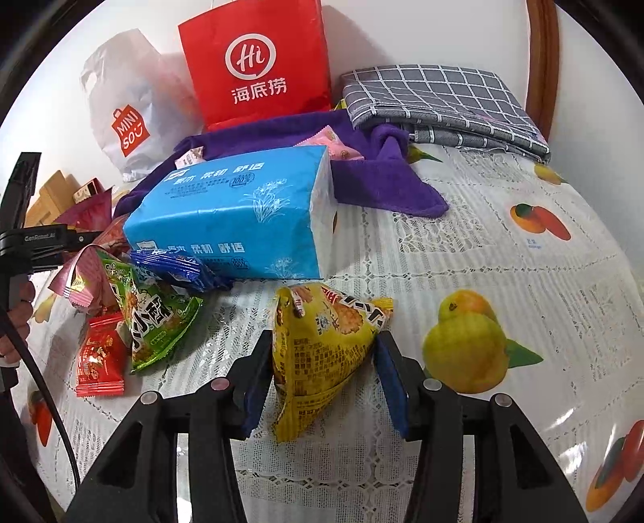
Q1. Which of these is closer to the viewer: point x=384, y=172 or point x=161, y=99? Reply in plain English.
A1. Point x=384, y=172, I think.

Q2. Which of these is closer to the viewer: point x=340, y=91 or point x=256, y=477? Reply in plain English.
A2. Point x=256, y=477, I think.

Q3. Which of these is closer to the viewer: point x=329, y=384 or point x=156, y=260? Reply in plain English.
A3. Point x=329, y=384, I think.

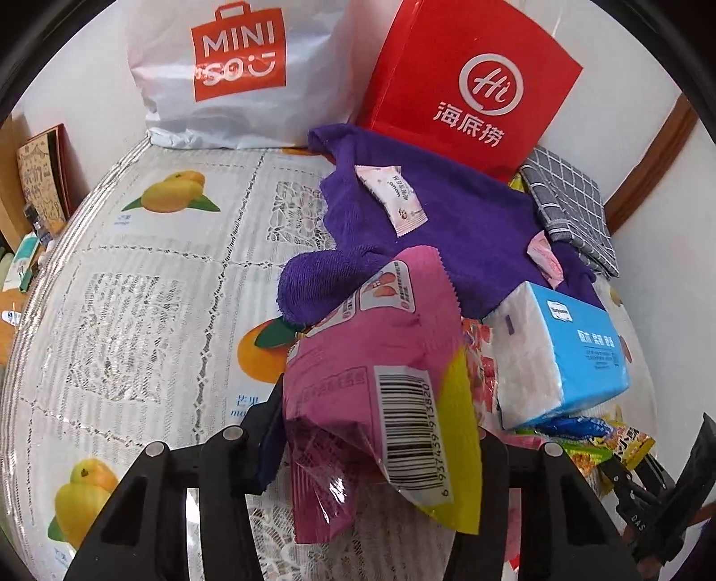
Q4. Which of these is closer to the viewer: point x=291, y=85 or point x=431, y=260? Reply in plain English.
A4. Point x=431, y=260, I think.

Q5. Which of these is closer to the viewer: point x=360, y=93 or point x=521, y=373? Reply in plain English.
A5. Point x=521, y=373, I think.

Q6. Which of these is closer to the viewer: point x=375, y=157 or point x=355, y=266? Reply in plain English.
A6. Point x=355, y=266, I think.

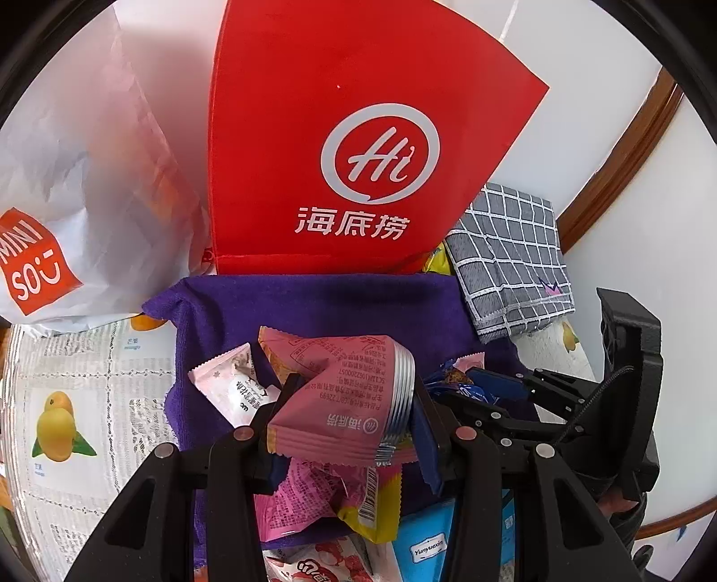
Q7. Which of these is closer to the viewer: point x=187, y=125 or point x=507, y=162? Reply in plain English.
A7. Point x=187, y=125, I think.

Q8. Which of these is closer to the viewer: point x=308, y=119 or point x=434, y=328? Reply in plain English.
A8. Point x=308, y=119, I think.

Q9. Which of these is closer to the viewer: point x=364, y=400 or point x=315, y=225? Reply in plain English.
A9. Point x=364, y=400, I think.

